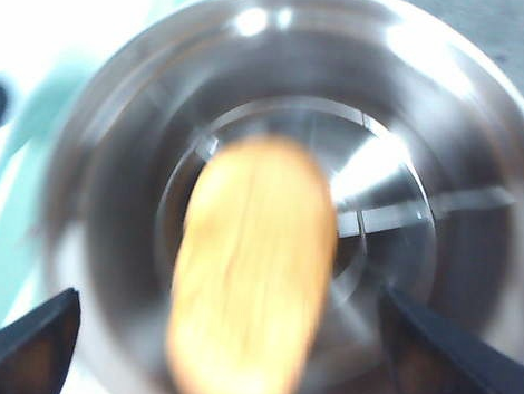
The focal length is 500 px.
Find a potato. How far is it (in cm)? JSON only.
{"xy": [252, 276], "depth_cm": 15.6}
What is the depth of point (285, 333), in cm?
15.3
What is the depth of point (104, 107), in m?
0.17
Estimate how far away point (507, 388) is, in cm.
7.7
